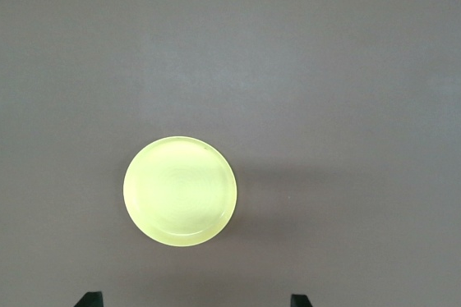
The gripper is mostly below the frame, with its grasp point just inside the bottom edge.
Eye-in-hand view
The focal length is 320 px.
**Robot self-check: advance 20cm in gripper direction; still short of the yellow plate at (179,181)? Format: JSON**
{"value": true}

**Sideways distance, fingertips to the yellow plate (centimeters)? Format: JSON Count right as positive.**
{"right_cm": -5.4}

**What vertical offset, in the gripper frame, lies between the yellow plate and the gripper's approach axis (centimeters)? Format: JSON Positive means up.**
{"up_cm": 2.2}

